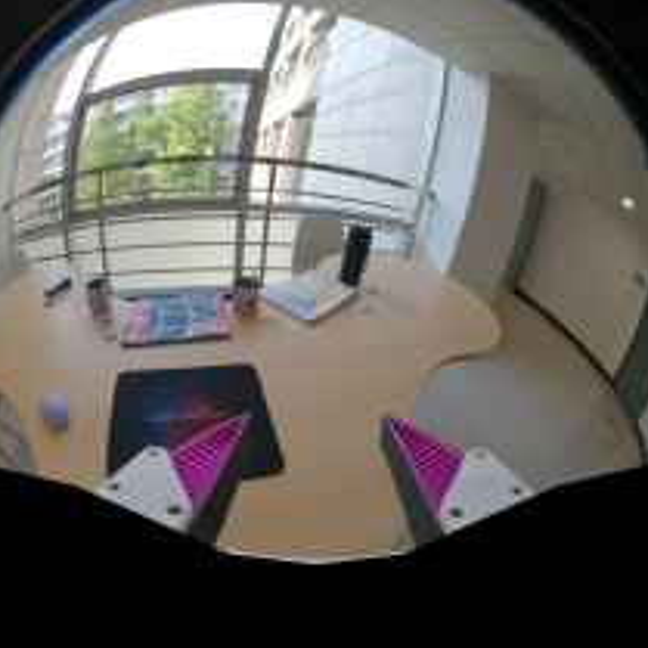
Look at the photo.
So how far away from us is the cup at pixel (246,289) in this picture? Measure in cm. 65.0 centimeters
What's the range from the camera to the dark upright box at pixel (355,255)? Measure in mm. 919 millimeters
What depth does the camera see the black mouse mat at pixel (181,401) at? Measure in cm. 42.5 centimeters
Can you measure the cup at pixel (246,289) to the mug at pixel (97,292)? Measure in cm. 42.3 centimeters
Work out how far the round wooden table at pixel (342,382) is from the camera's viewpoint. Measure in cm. 55.5 centimeters
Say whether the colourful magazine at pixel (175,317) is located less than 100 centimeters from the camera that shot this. yes
